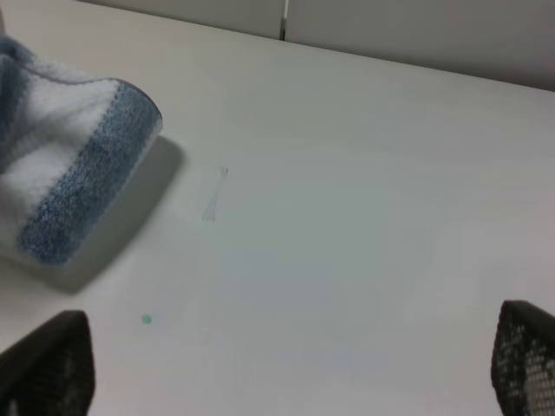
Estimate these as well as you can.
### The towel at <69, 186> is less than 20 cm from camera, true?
No

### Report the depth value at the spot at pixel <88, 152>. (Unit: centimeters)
Maybe 41.3 cm.

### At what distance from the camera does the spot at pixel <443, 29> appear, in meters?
Maybe 0.619 m.

